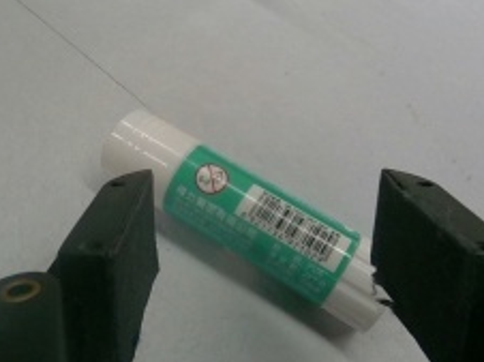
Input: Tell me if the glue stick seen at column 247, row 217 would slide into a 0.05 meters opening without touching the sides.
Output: Yep.
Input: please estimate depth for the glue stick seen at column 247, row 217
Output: Around 13.6 centimeters.
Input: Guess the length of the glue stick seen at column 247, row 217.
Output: Around 9.5 centimeters.
